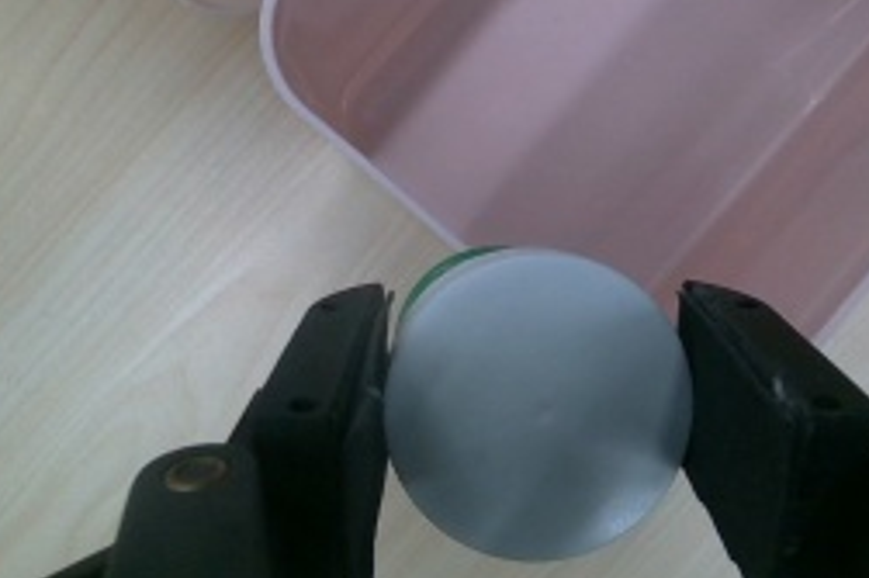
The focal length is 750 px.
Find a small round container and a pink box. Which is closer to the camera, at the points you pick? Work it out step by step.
Small round container: pixel (538, 372), depth ≈ 9.3 cm
Pink box: pixel (683, 77), depth ≈ 30.7 cm
Depths: 9.3 < 30.7
Closer to the camera: small round container
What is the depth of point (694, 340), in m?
0.096
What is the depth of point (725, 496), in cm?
8.7
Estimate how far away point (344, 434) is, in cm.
7.5
